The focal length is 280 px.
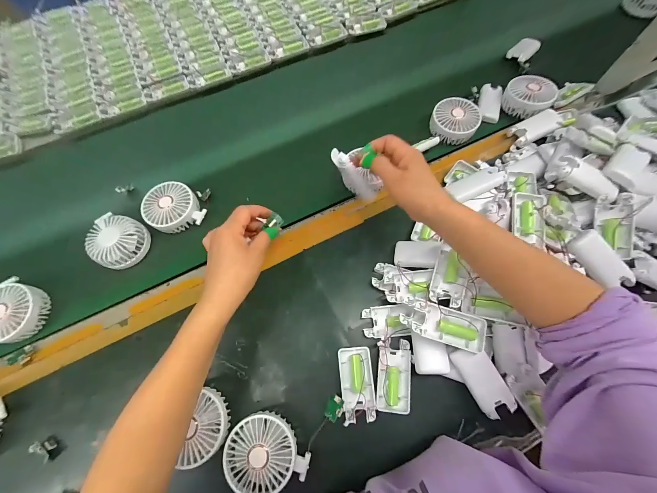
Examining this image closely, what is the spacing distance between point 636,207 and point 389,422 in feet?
1.483

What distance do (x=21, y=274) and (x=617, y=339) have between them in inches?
32.46

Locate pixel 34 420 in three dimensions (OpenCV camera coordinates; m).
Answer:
(-0.413, 0.245, 0.392)

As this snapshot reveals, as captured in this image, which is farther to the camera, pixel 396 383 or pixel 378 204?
pixel 378 204

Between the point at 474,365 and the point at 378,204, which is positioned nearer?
the point at 474,365

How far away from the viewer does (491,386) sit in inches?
14.15

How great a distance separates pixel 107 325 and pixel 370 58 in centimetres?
72.5

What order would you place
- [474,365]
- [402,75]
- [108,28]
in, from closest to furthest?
[474,365] < [402,75] < [108,28]

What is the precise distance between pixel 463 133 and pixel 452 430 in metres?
0.480

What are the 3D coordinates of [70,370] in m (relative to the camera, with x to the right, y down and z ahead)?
(-0.379, 0.183, 0.411)

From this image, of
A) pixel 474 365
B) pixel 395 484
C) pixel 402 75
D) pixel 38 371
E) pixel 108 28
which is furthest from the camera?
pixel 108 28

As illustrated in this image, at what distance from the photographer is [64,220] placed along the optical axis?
50.3 centimetres

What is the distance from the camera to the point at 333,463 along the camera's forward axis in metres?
0.402

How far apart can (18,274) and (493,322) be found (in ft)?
2.536

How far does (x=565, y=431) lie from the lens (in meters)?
0.246

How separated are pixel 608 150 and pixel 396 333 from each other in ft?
1.429

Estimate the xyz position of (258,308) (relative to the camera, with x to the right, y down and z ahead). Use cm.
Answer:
(-10.9, 9.7, 43.8)

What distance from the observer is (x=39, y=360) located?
1.366 ft

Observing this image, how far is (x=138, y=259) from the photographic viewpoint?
0.474 metres

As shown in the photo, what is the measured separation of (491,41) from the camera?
2.025 feet

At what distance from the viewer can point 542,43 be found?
0.592 meters

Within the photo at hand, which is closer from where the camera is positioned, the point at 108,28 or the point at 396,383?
the point at 396,383

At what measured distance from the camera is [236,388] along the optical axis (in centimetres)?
40.2
